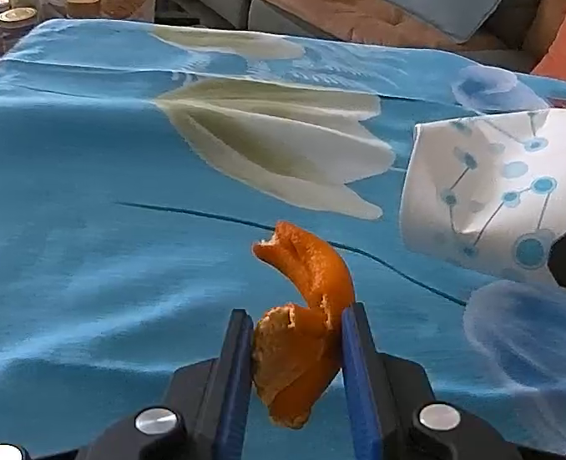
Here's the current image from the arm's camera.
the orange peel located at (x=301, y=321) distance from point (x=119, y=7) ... 1.025 metres
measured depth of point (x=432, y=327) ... 0.216 metres
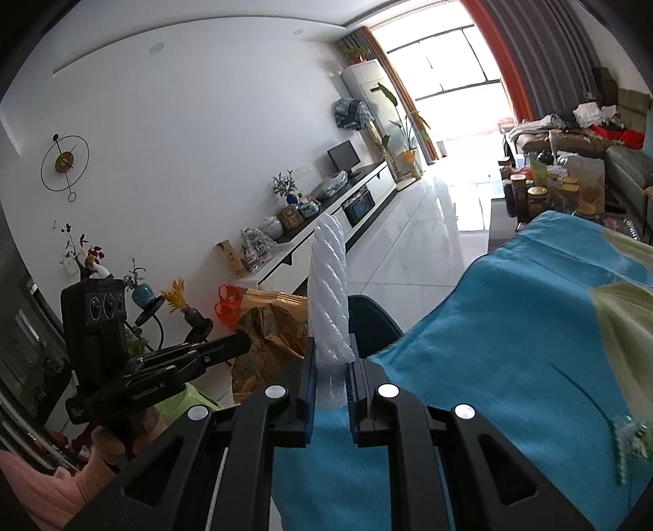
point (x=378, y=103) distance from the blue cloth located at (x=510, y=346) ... 3.213 metres
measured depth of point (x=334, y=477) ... 0.134 metres
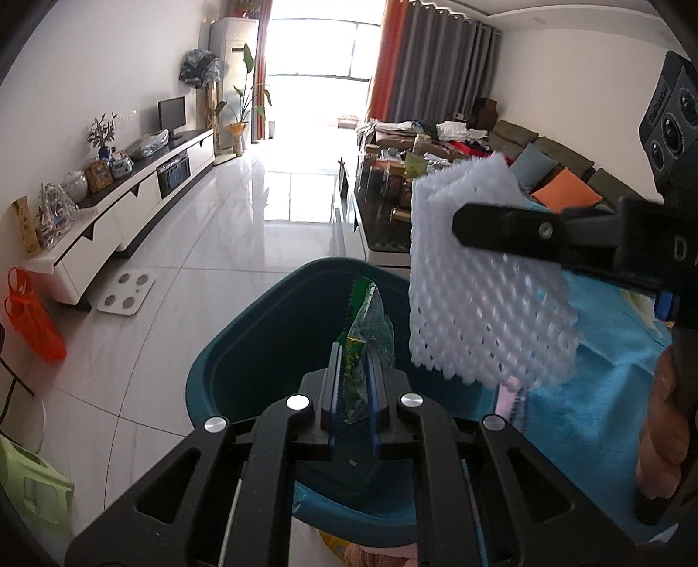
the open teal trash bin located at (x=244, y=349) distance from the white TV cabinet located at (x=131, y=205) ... 1.502 metres
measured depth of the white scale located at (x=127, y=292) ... 0.927 metres
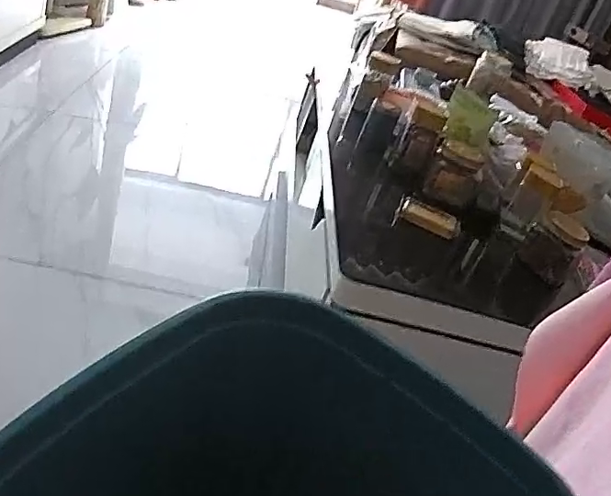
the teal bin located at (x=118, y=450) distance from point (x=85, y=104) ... 1.903 metres
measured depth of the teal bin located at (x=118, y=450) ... 0.192 metres
